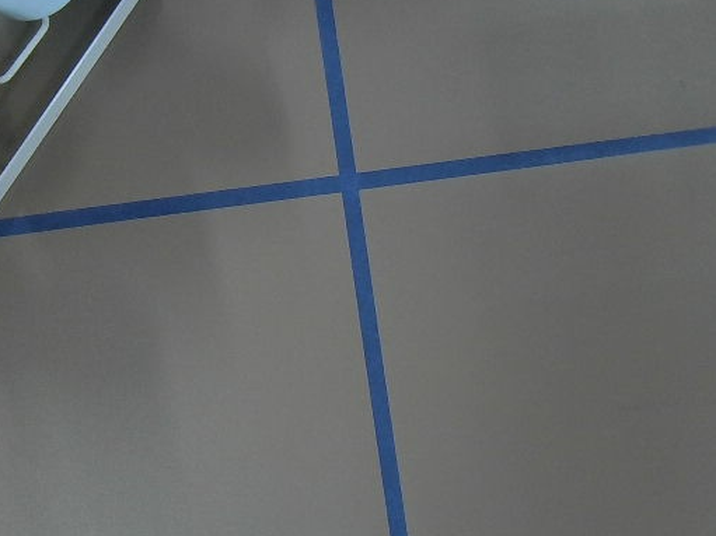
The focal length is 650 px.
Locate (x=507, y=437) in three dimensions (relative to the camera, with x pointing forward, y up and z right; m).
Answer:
(0.377, -0.098, 0.087)

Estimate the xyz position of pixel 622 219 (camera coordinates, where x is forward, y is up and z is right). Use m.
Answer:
(0.386, 0.029, 0.156)

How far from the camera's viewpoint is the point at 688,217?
38.9 cm

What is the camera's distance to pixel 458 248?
378 mm

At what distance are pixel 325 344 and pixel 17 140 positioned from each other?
204 mm

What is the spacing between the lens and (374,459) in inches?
14.57

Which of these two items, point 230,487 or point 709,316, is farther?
point 709,316

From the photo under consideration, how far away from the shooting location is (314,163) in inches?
14.65

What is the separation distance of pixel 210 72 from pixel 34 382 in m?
0.20

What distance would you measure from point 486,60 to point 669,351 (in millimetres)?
202

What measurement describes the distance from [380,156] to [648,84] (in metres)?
0.17

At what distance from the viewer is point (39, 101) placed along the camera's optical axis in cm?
35.8

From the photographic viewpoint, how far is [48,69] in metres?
0.36

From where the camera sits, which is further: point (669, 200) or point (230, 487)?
point (669, 200)

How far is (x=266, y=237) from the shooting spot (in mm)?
369

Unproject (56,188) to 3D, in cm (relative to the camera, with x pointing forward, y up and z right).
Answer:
(36.0, 4.4, -16.7)

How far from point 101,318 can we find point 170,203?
74 mm

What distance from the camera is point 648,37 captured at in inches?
15.37

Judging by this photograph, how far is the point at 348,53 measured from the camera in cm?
37.5

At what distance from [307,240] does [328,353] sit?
0.07m
